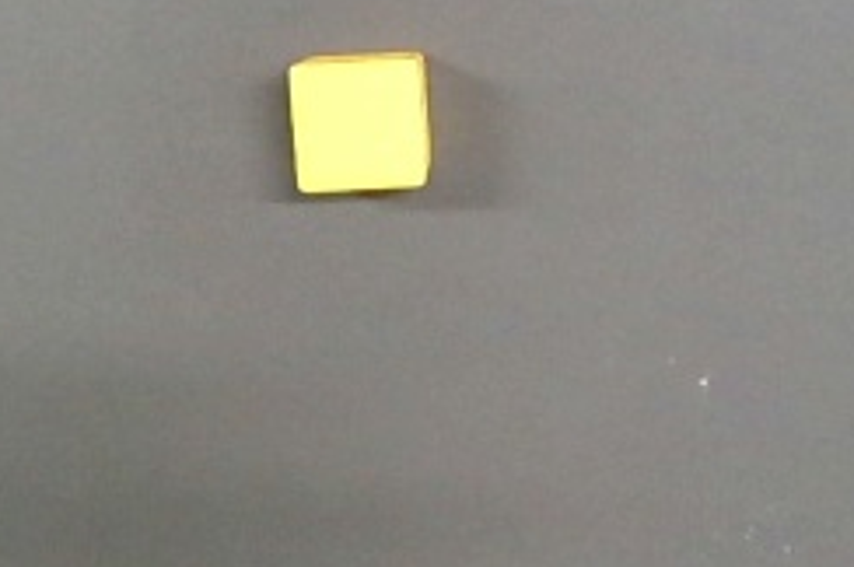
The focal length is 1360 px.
Question: How wide does the hand have to open to take the little yellow block at (355,103)? Use a full sentence.
Answer: To grasp the little yellow block at (355,103), the gripper must open about 50 millimetres.

Question: Checking: how far is the little yellow block at (355,103) from my camera right now? Use a full sentence.
Answer: In camera coordinates, the little yellow block at (355,103) has a depth of 509 millimetres.

